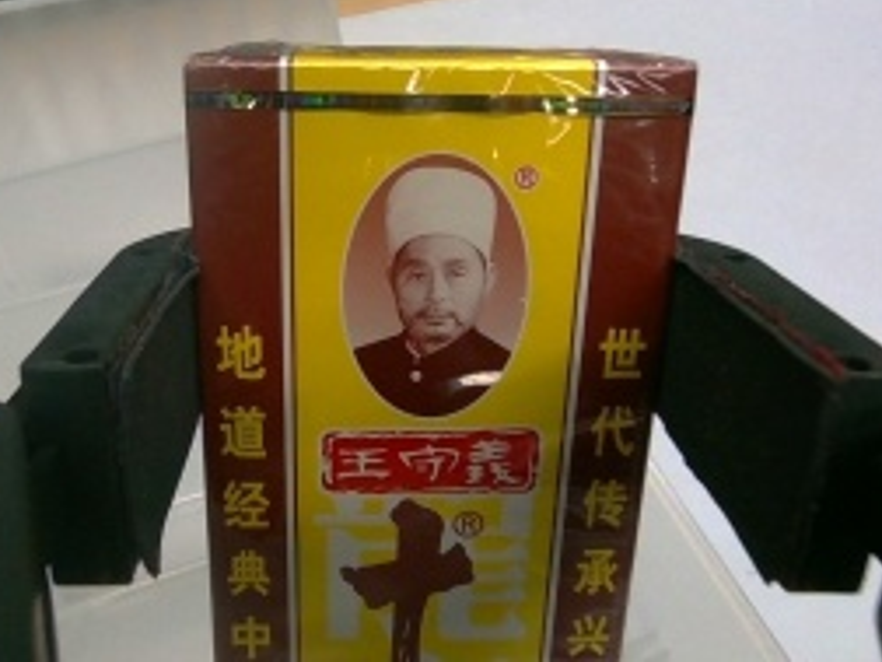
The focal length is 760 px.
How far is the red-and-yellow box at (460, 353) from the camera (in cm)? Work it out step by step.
True size ≈ 5.2 cm
Edges: (201, 353), (656, 353)
Size in the image = 656 - 201 = 455 px
Distance = focal length * true size / size in the image = 760 * 5.2 / 455 = 8.7 cm
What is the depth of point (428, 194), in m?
0.081
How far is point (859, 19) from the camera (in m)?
0.361
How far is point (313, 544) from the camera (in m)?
0.093
